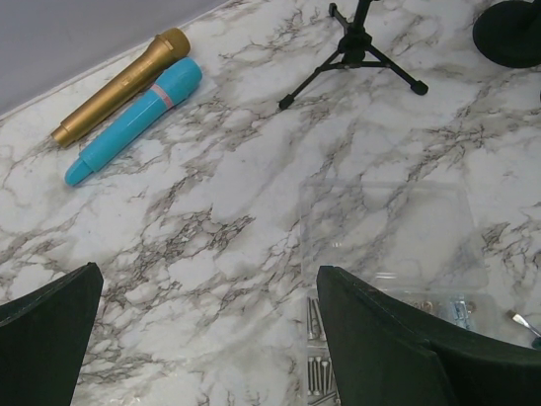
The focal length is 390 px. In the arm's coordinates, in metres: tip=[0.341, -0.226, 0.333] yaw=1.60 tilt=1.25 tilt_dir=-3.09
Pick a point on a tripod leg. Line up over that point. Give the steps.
Tripod leg: at (289, 99)
Going straight down, the gripper lands at: (237, 344)
Offset right in the image ≈ 0.075 m
Offset up in the image ≈ 0.319 m
Image right, in the arm's axes = (cos(yaw), sin(yaw)) = (cos(1.60), sin(1.60)) = (-0.029, 1.000)
Image up, in the arm's axes = (-sin(yaw), cos(yaw)) = (-1.000, -0.029)
Move = offset right × image right + offset up × image up = 0.075 × (-0.029, 1.000) + 0.319 × (-1.000, -0.029) = (-0.321, 0.066) m
Target = tip + move = (0.341, -0.226) + (-0.321, 0.066) = (0.020, -0.160) m
Distance to move = √((-0.321)² + 0.066²) = 0.328 m
Already lined up (within 0.02 m)? 0.328 ≥ 0.02, so no
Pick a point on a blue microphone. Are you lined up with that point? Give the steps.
Blue microphone: at (178, 82)
Going straight down, the gripper lands at: (237, 344)
Offset right in the image ≈ -0.075 m
Offset up in the image ≈ 0.332 m
Image right, in the arm's axes = (cos(yaw), sin(yaw)) = (cos(1.60), sin(1.60)) = (-0.029, 1.000)
Image up, in the arm's axes = (-sin(yaw), cos(yaw)) = (-1.000, -0.029)
Move = offset right × image right + offset up × image up = -0.075 × (-0.029, 1.000) + 0.332 × (-1.000, -0.029) = (-0.330, -0.085) m
Target = tip + move = (0.341, -0.226) + (-0.330, -0.085) = (0.011, -0.311) m
Distance to move = √((-0.330)² + (-0.085)²) = 0.341 m
Lined up (within 0.02 m)? 0.341 ≥ 0.02, so no
